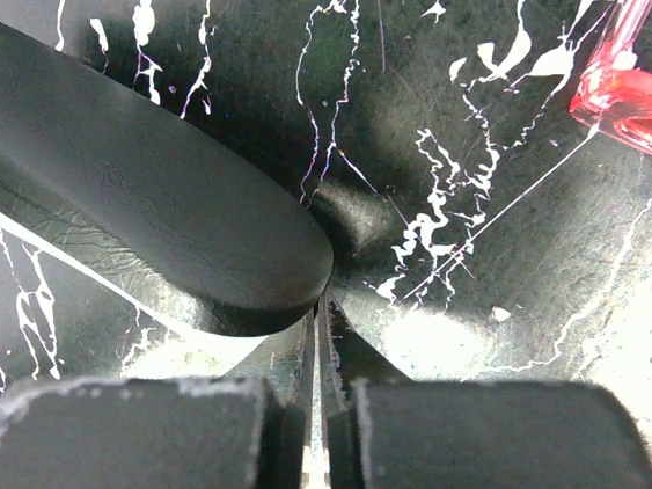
**Question:** Could you check which is nearer to the camera, the point at [303, 86] or the sunglasses @ [635, 85]?
**Answer:** The sunglasses @ [635, 85].

**Question:** Does the camera see the point at [628, 342] at a greater distance than the point at [180, 261]? (yes/no)
**Answer:** Yes.

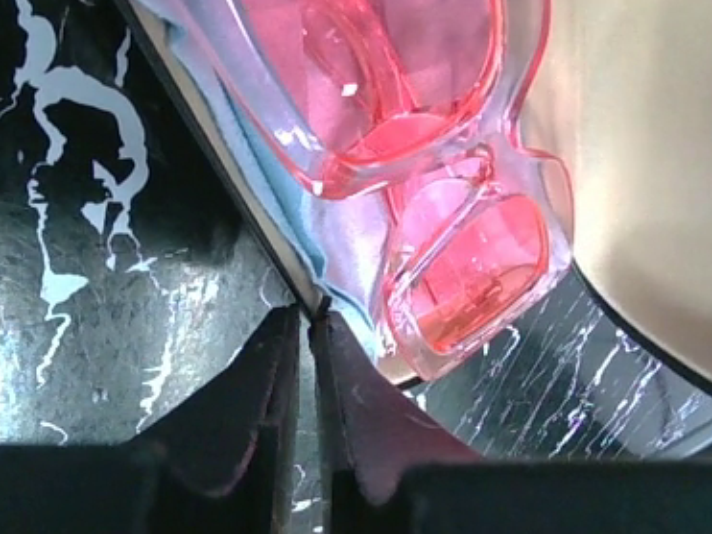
**Question:** Could you check which is nearer to the camera, the point at [329, 83] or the point at [146, 335]?
**Answer:** The point at [329, 83].

**Question:** Does the camera see the point at [131, 166] at a greater distance than the point at [139, 315]? (yes/no)
**Answer:** No.

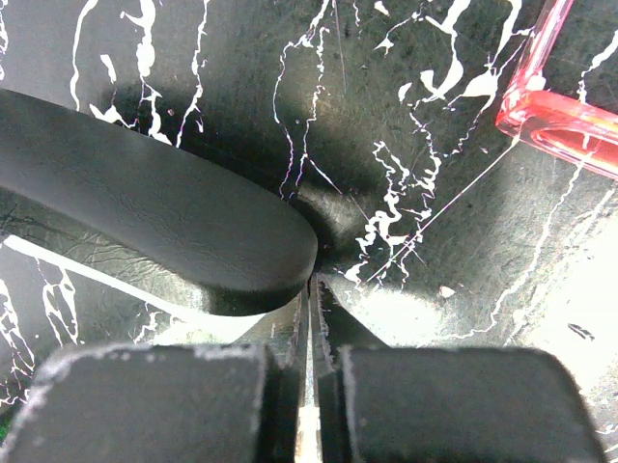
**Question:** Could you check which is nearer to the camera, the red-pink sunglasses @ [555, 107] or the point at [588, 288]?
**Answer:** The red-pink sunglasses @ [555, 107].

**Question:** Does the camera see the point at [422, 18] at a greater distance than the point at [6, 364]? (yes/no)
**Answer:** No.

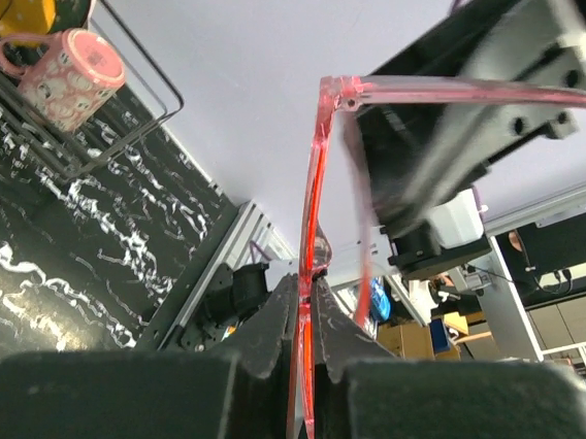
**Question:** Could you check which is nearer to the camera, the point at [411, 19] or the point at [433, 270]?
**Answer:** The point at [433, 270].

**Question:** Does the camera see the point at [21, 27] at a greater distance than the point at [180, 217]? (yes/no)
**Answer:** No.

